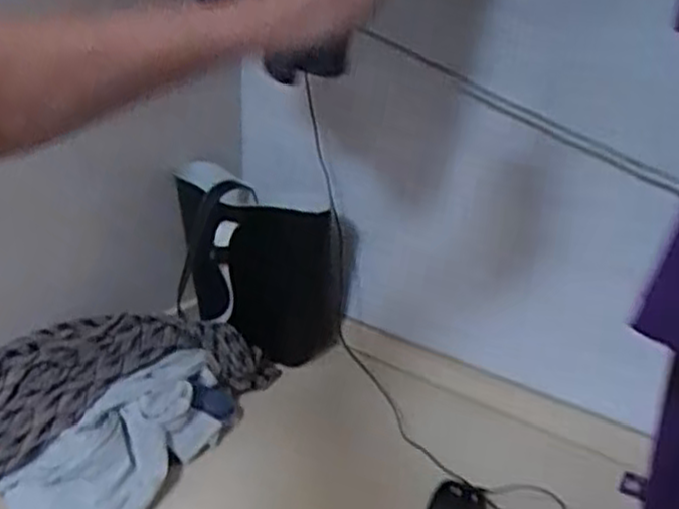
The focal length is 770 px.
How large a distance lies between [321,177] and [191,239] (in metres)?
0.250

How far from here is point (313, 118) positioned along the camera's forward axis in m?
1.187

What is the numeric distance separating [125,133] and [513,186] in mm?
682

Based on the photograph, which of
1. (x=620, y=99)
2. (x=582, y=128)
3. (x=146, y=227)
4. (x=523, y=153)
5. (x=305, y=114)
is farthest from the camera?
(x=146, y=227)

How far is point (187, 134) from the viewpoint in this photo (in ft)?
4.290

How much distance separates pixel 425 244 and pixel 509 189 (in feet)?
0.623

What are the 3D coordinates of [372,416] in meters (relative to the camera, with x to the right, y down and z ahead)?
(0.046, 0.224, 1.059)

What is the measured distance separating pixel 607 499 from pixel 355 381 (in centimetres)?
37.8

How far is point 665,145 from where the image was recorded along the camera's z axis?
31.52 inches

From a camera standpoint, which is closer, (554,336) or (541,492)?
(541,492)

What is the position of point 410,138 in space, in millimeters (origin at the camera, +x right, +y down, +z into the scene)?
(103, -168, 1107)

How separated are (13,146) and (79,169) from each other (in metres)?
0.922

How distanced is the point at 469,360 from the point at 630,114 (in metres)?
0.483

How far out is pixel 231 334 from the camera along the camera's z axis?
3.893 feet

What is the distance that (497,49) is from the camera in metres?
0.882

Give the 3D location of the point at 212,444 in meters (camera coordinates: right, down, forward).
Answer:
(-0.170, 0.255, 1.042)

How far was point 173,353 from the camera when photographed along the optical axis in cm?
107.0

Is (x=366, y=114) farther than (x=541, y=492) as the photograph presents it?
Yes

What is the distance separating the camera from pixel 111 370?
3.431 ft

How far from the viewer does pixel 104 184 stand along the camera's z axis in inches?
52.96

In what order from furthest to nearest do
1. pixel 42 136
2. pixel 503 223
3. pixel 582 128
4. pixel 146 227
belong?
pixel 146 227 → pixel 503 223 → pixel 582 128 → pixel 42 136

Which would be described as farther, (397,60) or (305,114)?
(305,114)

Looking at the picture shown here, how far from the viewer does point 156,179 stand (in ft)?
4.338
